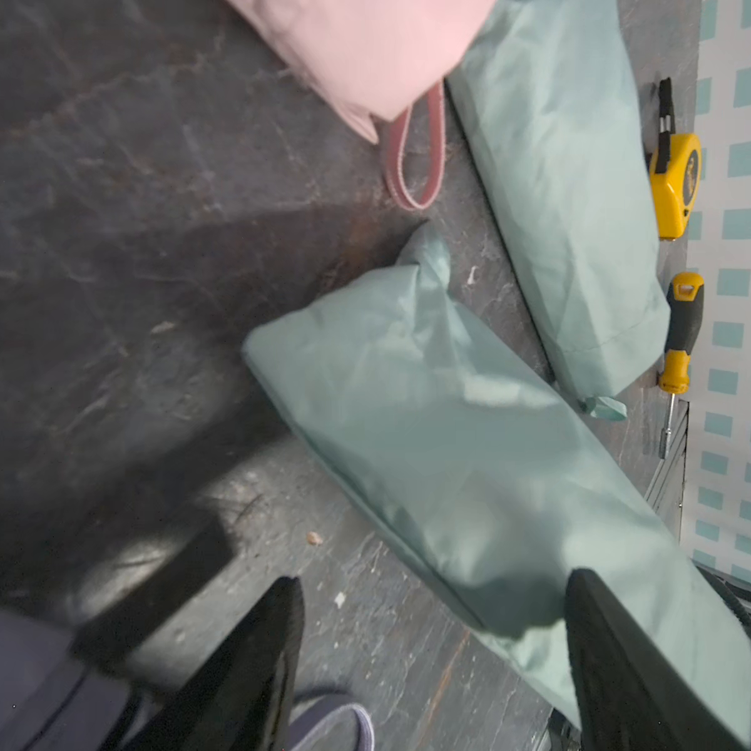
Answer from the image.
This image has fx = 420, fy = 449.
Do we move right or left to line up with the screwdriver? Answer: I'd say right.
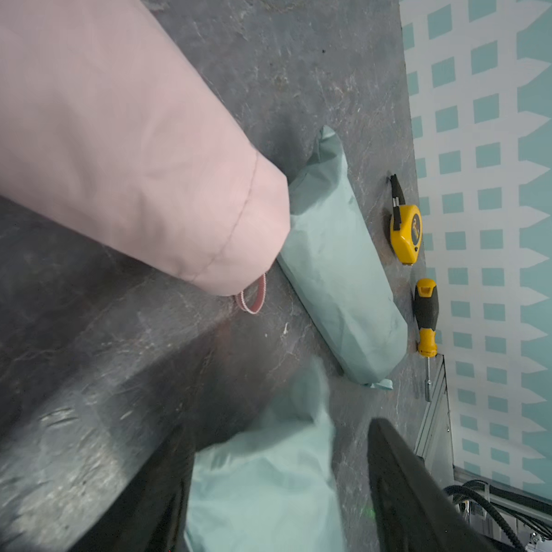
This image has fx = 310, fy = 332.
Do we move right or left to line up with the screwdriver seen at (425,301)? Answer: I'd say right.
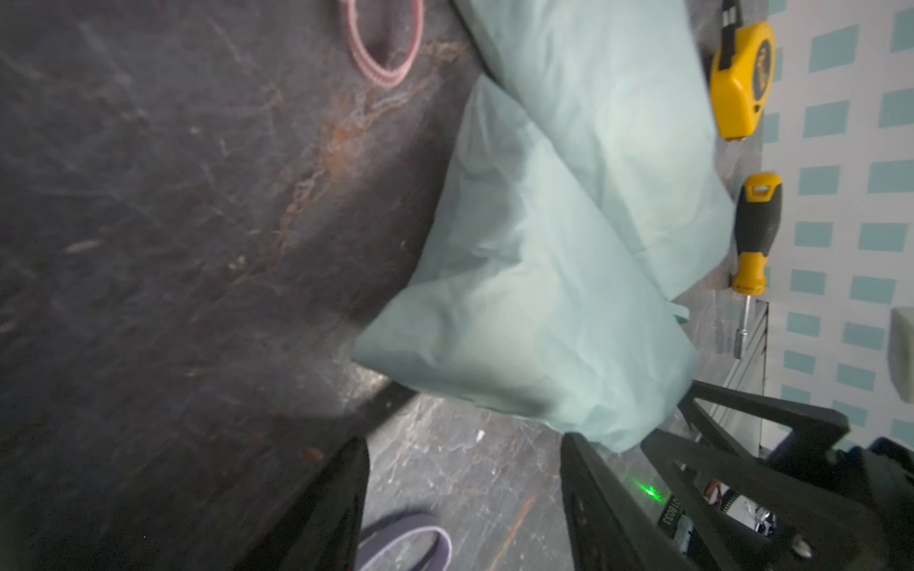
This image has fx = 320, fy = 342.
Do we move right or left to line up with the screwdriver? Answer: I'd say right.
